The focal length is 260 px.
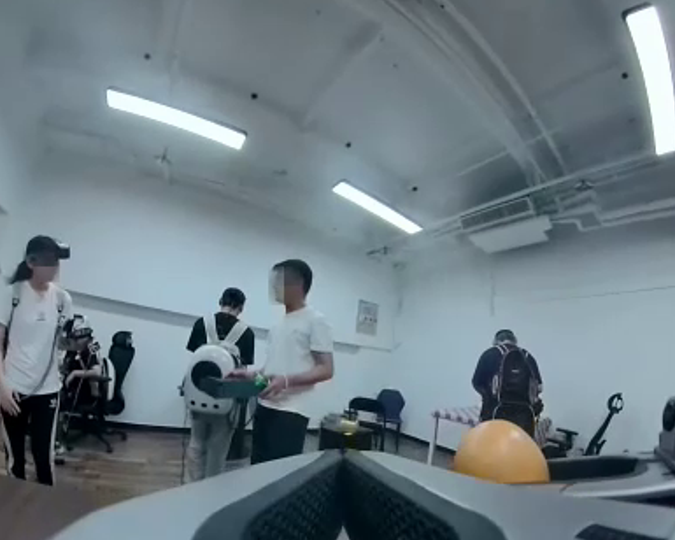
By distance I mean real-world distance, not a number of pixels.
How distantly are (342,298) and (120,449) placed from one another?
12.632ft

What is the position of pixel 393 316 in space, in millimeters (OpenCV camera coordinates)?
(1123, 912, 5173)

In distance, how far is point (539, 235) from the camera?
3.039m

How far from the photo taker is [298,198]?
4.143 m

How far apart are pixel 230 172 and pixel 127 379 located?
312.8cm

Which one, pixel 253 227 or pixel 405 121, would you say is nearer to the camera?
pixel 405 121

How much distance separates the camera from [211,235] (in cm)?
367.5

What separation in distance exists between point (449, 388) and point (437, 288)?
1765 millimetres

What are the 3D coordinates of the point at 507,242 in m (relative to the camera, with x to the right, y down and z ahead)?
(2.348, -0.445, 3.372)

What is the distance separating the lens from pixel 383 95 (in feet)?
8.246

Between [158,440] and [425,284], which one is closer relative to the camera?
[158,440]

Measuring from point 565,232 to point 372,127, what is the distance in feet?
9.696

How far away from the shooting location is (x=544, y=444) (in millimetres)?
2031

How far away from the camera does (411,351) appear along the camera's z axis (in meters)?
4.604

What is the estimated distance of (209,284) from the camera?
352.4cm

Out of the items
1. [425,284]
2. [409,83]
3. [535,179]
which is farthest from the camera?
[425,284]

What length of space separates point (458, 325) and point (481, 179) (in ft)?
7.365

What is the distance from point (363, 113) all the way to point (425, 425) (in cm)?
454.5

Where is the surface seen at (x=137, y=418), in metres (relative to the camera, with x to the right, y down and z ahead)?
(-2.591, 1.785, 2.586)

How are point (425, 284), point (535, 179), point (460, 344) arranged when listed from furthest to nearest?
1. point (425, 284)
2. point (460, 344)
3. point (535, 179)

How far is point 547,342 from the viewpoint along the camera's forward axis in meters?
2.872

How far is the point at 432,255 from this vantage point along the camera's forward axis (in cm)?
496.4

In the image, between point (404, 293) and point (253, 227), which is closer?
point (253, 227)
